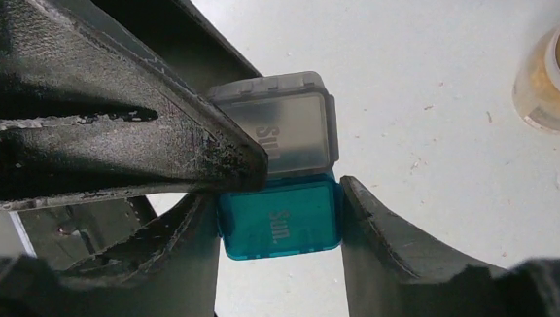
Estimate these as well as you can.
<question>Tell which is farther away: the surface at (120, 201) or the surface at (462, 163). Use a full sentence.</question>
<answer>From the camera's viewpoint, the farther of the surface at (120, 201) and the surface at (462, 163) is the surface at (120, 201).</answer>
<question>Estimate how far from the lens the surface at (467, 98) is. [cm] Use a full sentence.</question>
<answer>The surface at (467, 98) has a depth from the camera of 26.6 cm.</answer>
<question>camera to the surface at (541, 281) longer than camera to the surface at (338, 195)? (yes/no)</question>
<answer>No</answer>
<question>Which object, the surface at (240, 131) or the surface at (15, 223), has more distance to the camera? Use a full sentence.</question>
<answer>As for the surface at (240, 131) and the surface at (15, 223), the farther away is the surface at (15, 223).</answer>
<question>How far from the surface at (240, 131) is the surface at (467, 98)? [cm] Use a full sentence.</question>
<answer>A string stretched from the surface at (467, 98) to the surface at (240, 131) would measure 20.4 cm.</answer>
